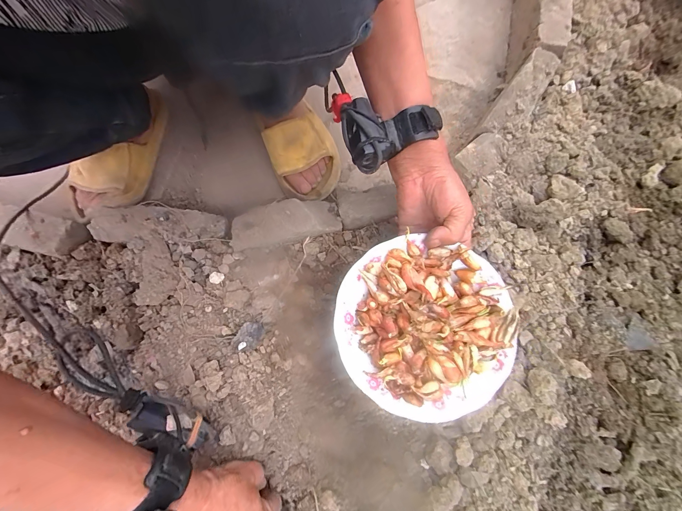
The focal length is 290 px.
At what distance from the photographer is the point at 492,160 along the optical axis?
421 mm

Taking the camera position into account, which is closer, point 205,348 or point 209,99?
point 205,348

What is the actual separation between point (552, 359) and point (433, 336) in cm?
18.2

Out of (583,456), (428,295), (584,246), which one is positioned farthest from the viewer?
(584,246)

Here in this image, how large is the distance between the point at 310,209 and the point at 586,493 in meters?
0.46

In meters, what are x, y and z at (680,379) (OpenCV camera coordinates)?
(0.404, 0.148, 0.344)

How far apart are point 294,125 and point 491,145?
0.963 ft

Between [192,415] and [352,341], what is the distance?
0.599ft

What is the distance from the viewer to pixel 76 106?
0.26 m

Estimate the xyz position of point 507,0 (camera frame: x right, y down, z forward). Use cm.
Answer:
(34.2, -52.4, 59.4)

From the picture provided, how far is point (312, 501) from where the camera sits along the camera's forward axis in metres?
0.33

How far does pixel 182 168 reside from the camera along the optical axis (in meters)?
0.47

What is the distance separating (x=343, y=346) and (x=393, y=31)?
0.31 meters

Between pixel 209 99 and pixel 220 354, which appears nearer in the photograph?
pixel 220 354

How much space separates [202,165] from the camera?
0.49 metres

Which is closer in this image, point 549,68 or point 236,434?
point 236,434

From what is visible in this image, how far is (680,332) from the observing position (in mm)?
366

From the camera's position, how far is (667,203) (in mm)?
422

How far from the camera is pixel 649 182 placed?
1.403ft

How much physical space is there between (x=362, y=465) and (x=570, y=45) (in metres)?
0.69

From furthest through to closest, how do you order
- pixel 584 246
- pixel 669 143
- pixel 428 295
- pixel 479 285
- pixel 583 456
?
pixel 669 143
pixel 584 246
pixel 583 456
pixel 479 285
pixel 428 295

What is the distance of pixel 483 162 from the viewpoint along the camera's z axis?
0.42 metres

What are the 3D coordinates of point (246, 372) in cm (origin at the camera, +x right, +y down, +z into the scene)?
(-11.1, 13.8, 34.1)
